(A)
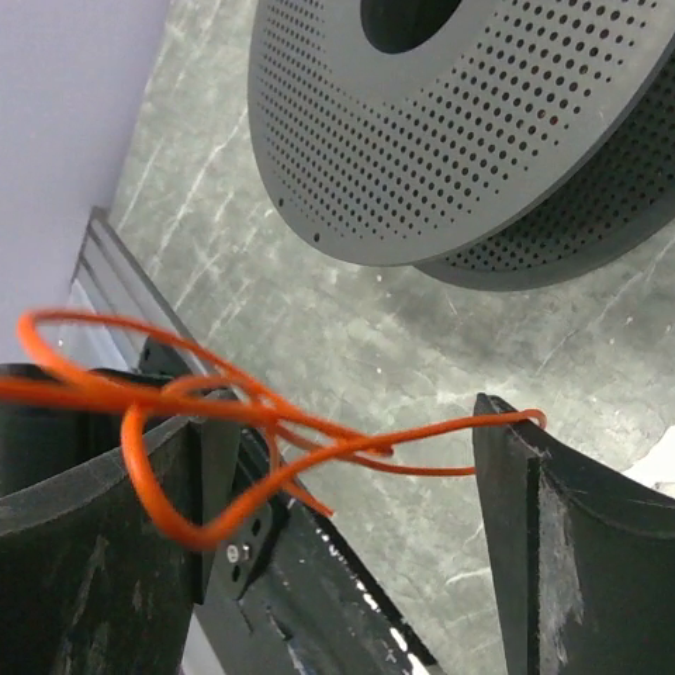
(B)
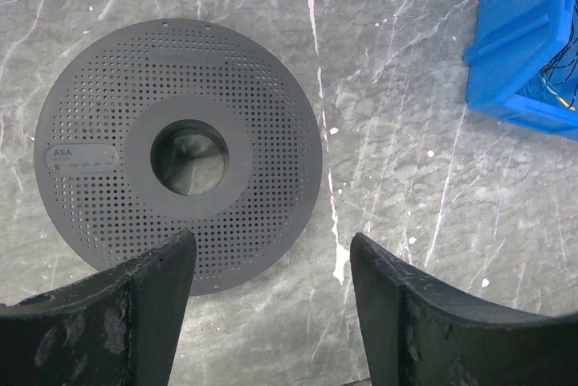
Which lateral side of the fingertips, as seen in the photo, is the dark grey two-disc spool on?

Left

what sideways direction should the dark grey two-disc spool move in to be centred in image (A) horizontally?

Left

